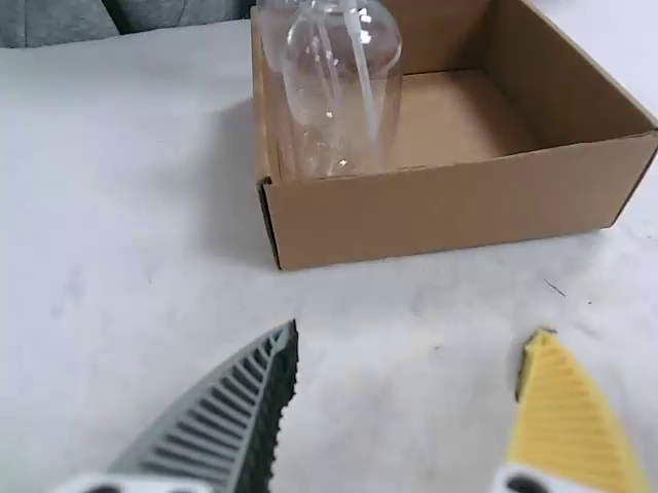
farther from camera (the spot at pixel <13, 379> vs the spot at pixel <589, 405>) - The spot at pixel <13, 379>
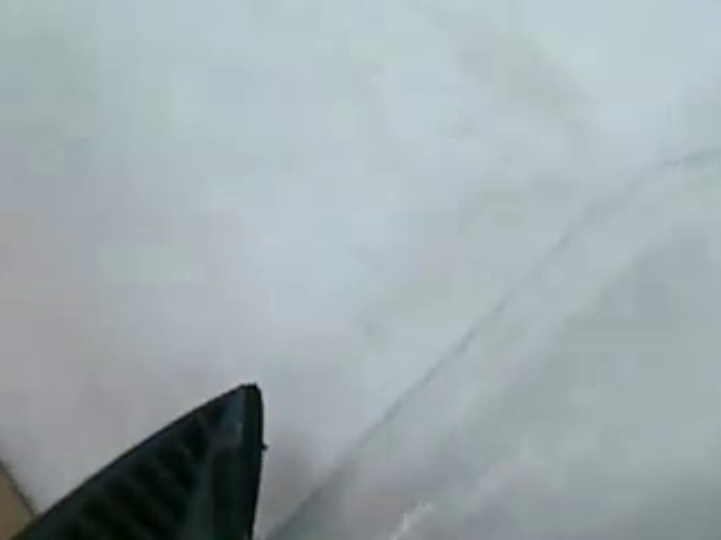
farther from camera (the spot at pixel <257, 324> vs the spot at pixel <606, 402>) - The spot at pixel <257, 324>
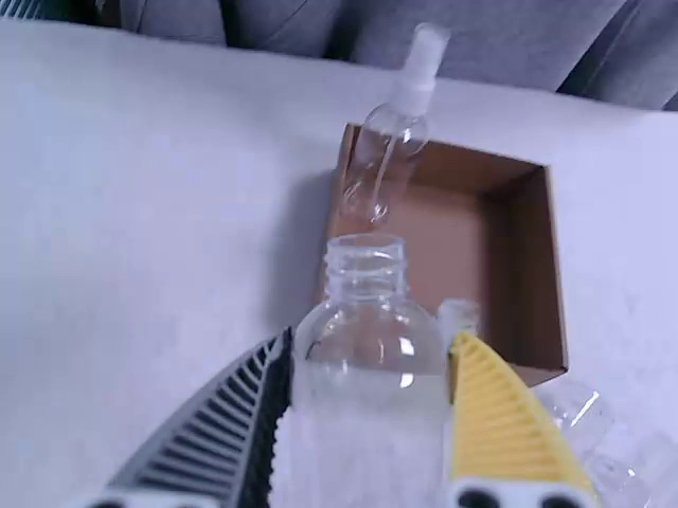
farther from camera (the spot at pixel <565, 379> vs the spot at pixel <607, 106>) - The spot at pixel <607, 106>
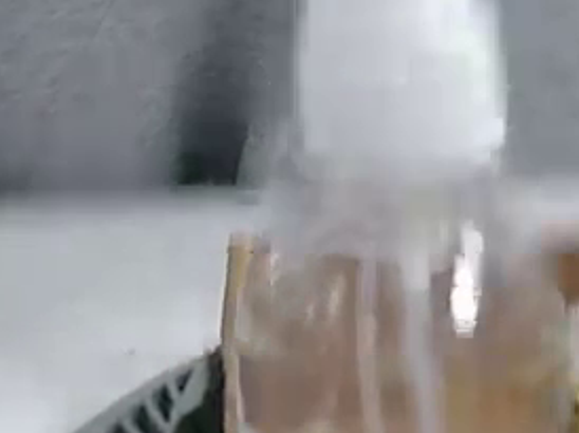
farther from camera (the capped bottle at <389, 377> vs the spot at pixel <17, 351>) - The spot at pixel <17, 351>
